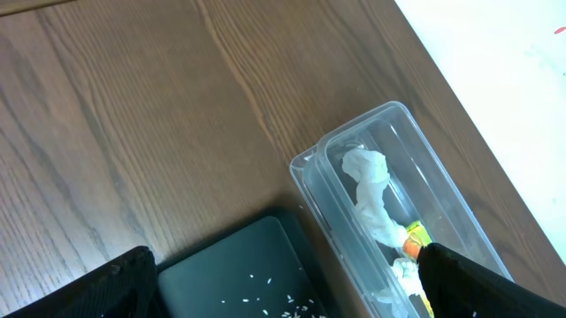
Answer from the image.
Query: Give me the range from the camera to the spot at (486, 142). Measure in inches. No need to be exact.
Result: 20 in
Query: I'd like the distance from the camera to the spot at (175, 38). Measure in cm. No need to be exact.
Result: 41 cm
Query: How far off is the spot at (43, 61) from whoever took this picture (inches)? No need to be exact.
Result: 14 in
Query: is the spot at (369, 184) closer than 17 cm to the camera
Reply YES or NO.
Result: NO
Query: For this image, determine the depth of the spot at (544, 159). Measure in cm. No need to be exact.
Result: 44 cm
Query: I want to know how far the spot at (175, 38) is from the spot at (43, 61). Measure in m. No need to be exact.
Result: 0.16 m
